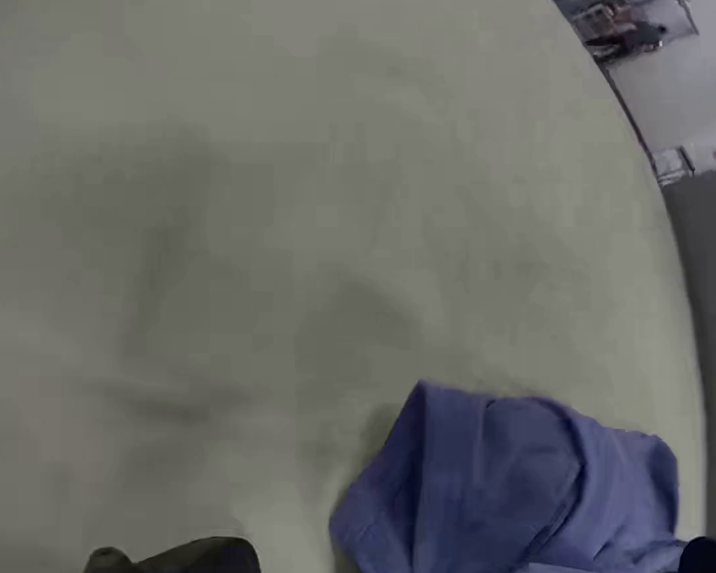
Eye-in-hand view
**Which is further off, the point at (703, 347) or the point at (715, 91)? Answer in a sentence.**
Seen from the camera, of the point at (703, 347) and the point at (715, 91) the further one is the point at (715, 91).

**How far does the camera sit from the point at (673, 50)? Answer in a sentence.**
The distance between the lens and the point at (673, 50) is 440.5 cm.

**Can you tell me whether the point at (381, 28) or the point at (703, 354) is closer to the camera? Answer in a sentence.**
Depth-wise, of the point at (381, 28) and the point at (703, 354), the nearer is the point at (381, 28).

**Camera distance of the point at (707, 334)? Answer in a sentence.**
The estimated depth of the point at (707, 334) from the camera is 85.2 cm.

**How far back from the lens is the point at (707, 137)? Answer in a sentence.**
From the lens, the point at (707, 137) is about 522.5 cm away.

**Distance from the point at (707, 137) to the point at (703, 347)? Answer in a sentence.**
A straight line from the point at (703, 347) to the point at (707, 137) would be 812.9 cm long.

